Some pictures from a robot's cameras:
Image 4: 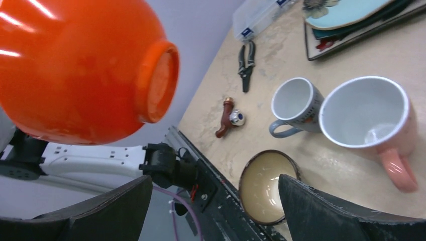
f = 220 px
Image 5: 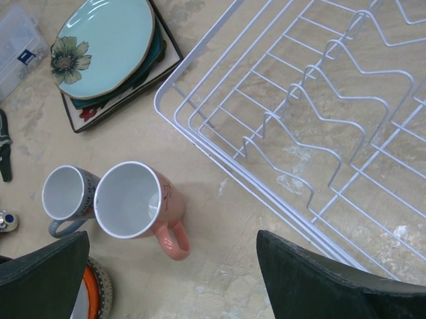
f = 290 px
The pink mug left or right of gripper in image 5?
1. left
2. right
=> 1
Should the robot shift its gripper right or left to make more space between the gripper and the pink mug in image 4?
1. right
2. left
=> 2
